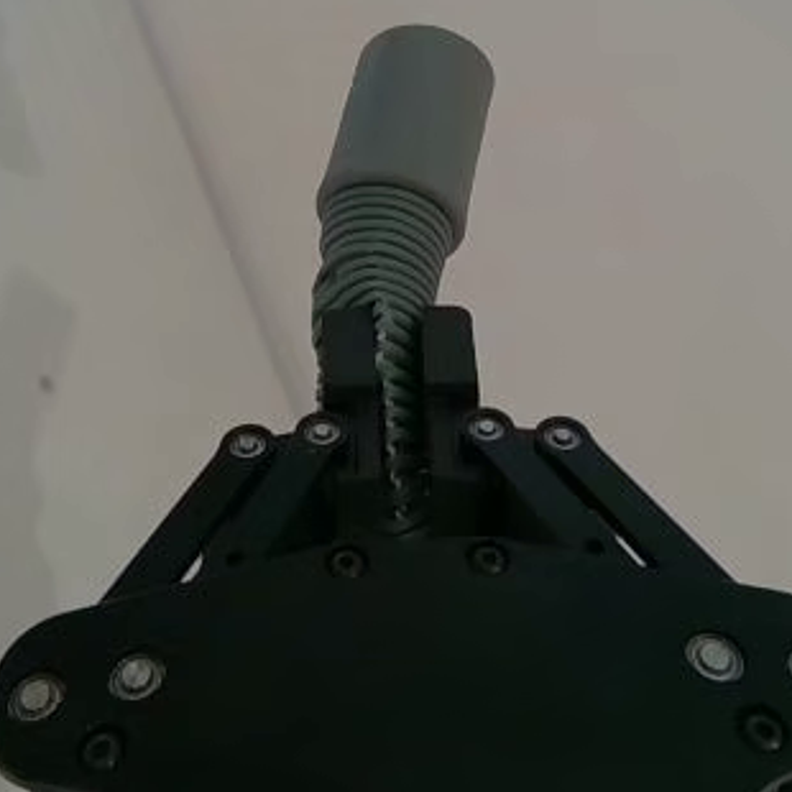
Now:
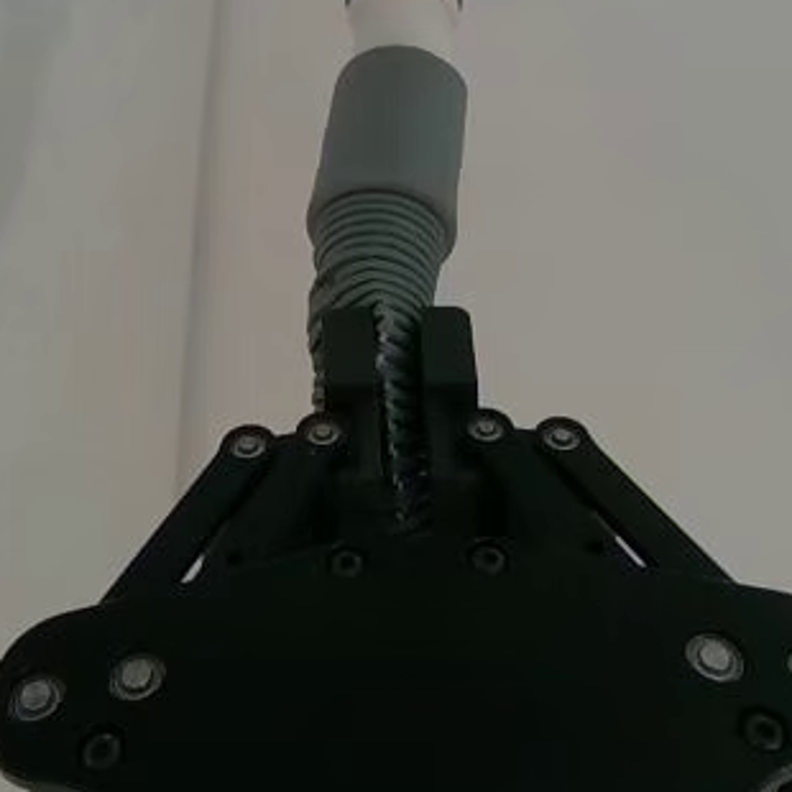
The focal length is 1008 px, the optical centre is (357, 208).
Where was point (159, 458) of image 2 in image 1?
[240, 369]
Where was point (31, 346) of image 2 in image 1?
[88, 309]
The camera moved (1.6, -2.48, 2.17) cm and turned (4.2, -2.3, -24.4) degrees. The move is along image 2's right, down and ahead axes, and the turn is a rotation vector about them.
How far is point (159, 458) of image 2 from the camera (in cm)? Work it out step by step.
In image 1: (240, 369)
Lens distortion: small
Corrected for the turn = (240, 369) rotated by (-4.2, 2.3, 24.4) degrees = (207, 387)
Disparity in y = 387 - 458 = -71 px
Pixels from centre = 387 - 208 = 179 px
Depth = (focal length · move down - pixels from centre · move ahead) / disparity = (1008 · (-2.48) - 179 · 2.17) / (-71) = (-2499.84 - 388.43) / (-71) = -2888.27 / (-71) = 40.7 cm
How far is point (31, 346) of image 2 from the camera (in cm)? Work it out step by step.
In image 1: (88, 309)
Lens distortion: small
Corrected for the turn = (88, 309) rotated by (-4.2, 2.3, 24.4) degrees = (95, 269)
Disparity in y = 269 - 346 = -77 px
Pixels from centre = 269 - 208 = 61 px
Depth = (focal length · move down - pixels from centre · move ahead) / disparity = (1008 · (-2.48) - 61 · 2.17) / (-77) = (-2499.84 - 132.37) / (-77) = -2632.21 / (-77) = 34.2 cm
